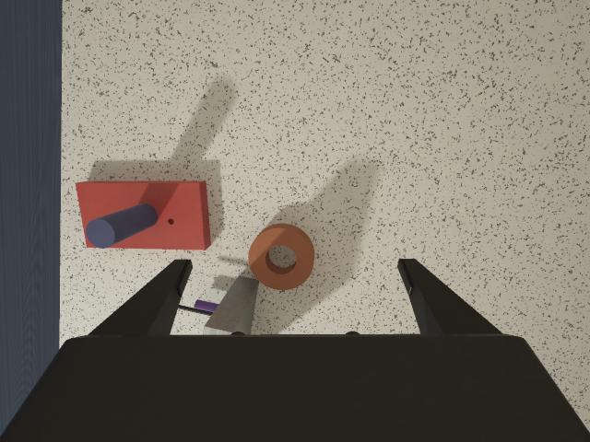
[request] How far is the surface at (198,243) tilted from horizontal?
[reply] Approx. 0°
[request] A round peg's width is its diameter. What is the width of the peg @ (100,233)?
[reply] Approx. 2.6 cm
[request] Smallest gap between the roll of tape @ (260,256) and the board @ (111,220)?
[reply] Approx. 4.6 cm
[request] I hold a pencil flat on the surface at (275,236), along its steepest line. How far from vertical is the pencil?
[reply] Approx. 90°
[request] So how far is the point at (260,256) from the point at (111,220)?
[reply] Approx. 13.8 cm
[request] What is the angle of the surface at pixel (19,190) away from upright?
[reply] Approx. 0°
